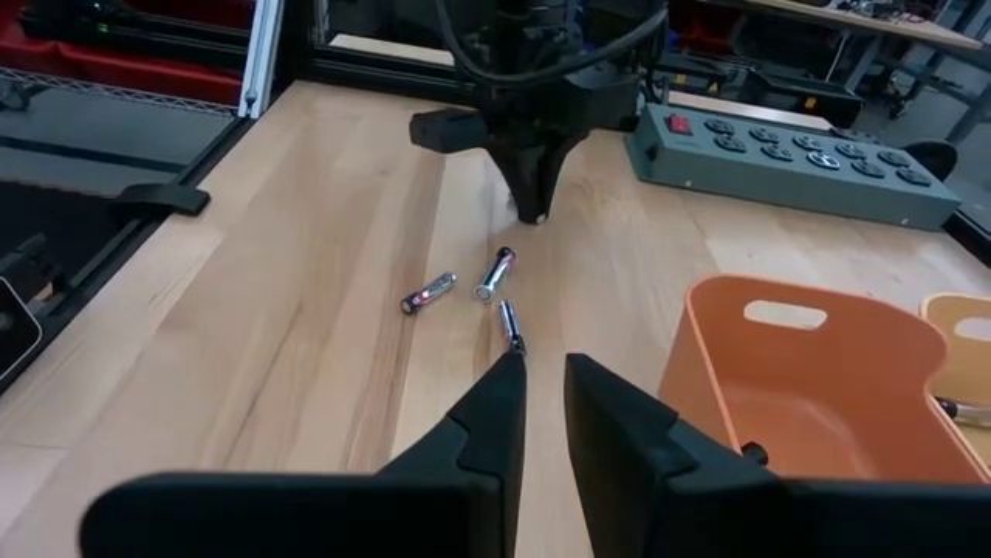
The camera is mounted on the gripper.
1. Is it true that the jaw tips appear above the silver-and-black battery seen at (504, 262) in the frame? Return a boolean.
false
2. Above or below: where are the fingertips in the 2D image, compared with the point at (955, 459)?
above
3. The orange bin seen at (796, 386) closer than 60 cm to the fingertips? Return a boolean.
true
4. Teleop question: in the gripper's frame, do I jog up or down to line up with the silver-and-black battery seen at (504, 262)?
down
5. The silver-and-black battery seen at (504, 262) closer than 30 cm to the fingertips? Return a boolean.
true
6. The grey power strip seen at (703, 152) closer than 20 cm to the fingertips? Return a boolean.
false
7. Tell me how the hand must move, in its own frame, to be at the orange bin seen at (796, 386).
16.4 cm right, 10.4 cm down, 15.6 cm forward
